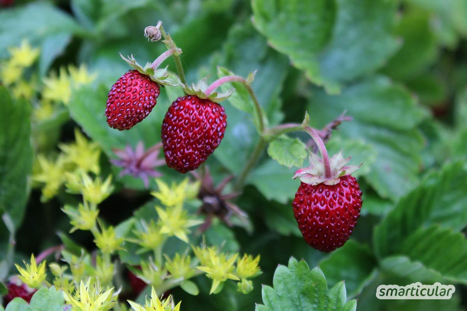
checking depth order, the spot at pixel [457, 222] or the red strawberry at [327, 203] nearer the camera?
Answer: red strawberry at [327, 203]
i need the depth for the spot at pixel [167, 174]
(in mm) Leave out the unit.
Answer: 165
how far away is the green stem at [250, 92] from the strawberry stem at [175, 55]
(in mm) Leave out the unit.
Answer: 18
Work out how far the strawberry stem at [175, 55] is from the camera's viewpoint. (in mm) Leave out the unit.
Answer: 129
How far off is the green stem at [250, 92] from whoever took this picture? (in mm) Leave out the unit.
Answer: 140
